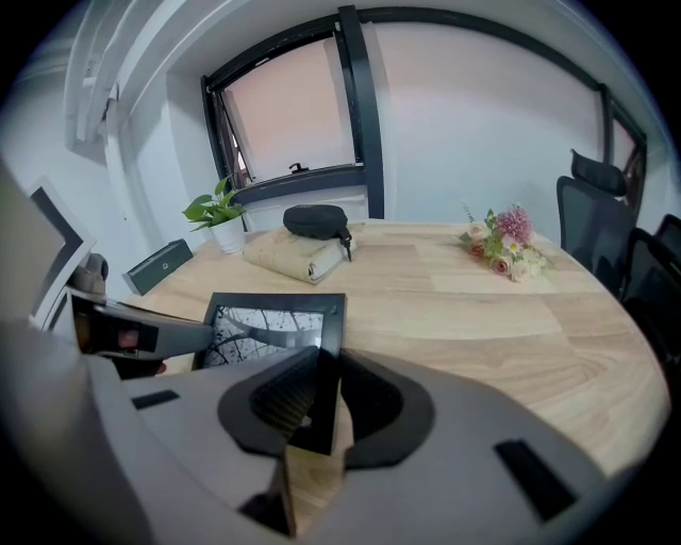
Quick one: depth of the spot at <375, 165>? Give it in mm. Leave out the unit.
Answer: 606
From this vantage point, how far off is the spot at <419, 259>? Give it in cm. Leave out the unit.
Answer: 27.4
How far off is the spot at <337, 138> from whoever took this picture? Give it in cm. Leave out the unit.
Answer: 71.3
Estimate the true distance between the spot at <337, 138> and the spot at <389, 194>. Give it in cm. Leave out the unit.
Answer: 41.1
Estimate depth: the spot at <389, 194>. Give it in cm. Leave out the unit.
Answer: 75.4
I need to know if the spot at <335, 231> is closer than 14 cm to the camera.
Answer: Nope
